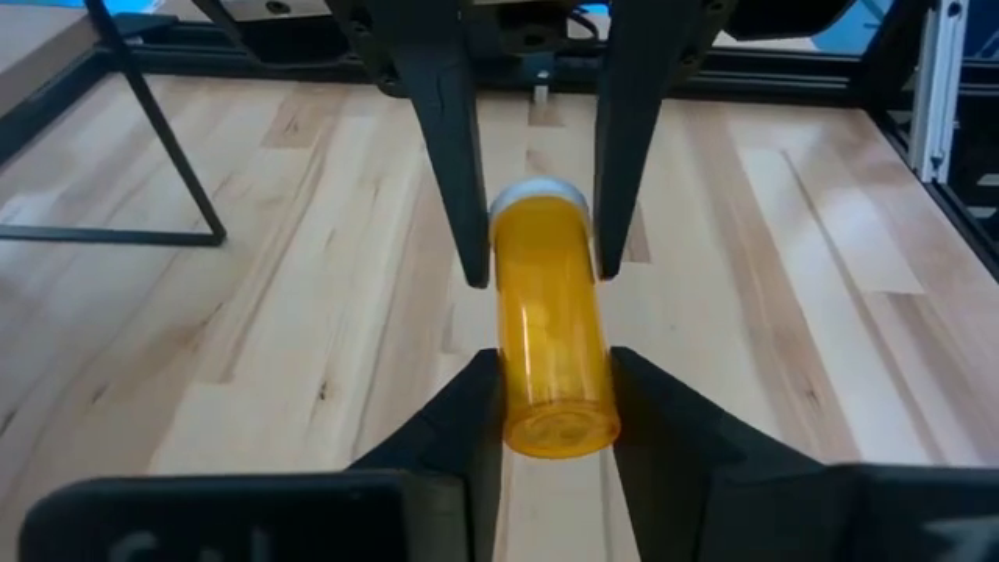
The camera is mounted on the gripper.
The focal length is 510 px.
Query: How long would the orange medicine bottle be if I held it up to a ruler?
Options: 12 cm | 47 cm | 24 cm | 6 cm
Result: 6 cm
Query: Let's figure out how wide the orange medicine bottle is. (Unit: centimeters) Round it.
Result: 2 cm
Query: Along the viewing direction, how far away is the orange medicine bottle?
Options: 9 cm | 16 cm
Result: 9 cm
